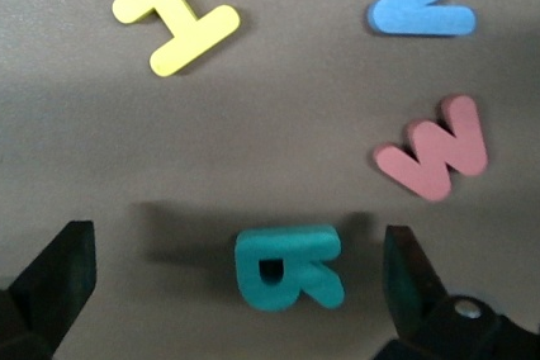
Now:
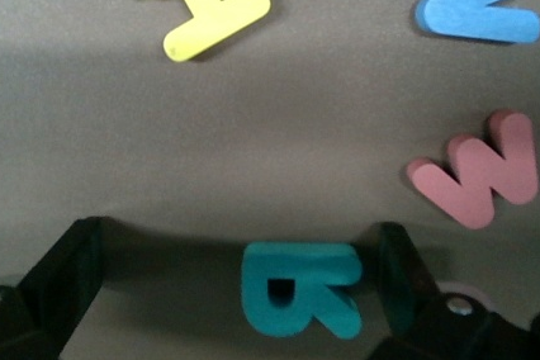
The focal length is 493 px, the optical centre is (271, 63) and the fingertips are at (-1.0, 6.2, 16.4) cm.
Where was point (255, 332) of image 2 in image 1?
[250, 306]
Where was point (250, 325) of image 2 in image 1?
[245, 301]
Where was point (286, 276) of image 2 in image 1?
[275, 256]
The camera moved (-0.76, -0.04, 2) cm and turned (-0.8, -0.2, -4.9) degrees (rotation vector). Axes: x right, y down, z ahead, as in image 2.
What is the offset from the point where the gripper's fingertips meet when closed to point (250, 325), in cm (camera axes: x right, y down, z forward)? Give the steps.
Same point in image 1: (245, 301)
Lens distortion: small
Without the rotation = (245, 301) rotated by (0.8, 0.2, 4.9) degrees = (227, 290)
Parallax in y = 290 - 325 = -35 px
Pixels from centre = 290 - 63 = 227 px
Depth = (focal length · move down - pixels from centre · move ahead) / parallax = (493 · (-0.04) - 227 · 2) / (-35) = (-19.72 - 454) / (-35) = -473.72 / (-35) = 13.5 cm
Right of the camera = (x - centre x) · depth / focal length = (250 - 271) · 13.5 / 493 = -0.6 cm
Down from the camera = (y - centre y) · depth / focal length = (325 - 63) · 13.5 / 493 = 7.2 cm
From the fingertips = (right, down, depth) - fingertips = (-0.6, 7.2, 13.5) - (-1.0, 6.2, 16.4) = (0.4, 1.0, -2.9) cm
Between the fingers? maybe
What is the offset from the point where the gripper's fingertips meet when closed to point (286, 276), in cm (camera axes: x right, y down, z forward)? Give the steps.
Same point in image 1: (275, 256)
Lens distortion: small
Without the rotation = (275, 256) rotated by (0.8, 0.2, 4.9) degrees = (261, 248)
Parallax in y = 248 - 276 = -28 px
Pixels from centre = 248 - 63 = 185 px
Depth = (focal length · move down - pixels from centre · move ahead) / parallax = (493 · (-0.04) - 185 · 2) / (-28) = (-19.72 - 370) / (-28) = -389.72 / (-28) = 13.9 cm
Right of the camera = (x - centre x) · depth / focal length = (286 - 271) · 13.9 / 493 = 0.4 cm
Down from the camera = (y - centre y) · depth / focal length = (276 - 63) · 13.9 / 493 = 6.0 cm
From the fingertips = (right, down, depth) - fingertips = (0.4, 6.0, 13.9) - (-1.0, 6.2, 16.4) = (1.4, -0.2, -2.5) cm
Between the fingers? yes
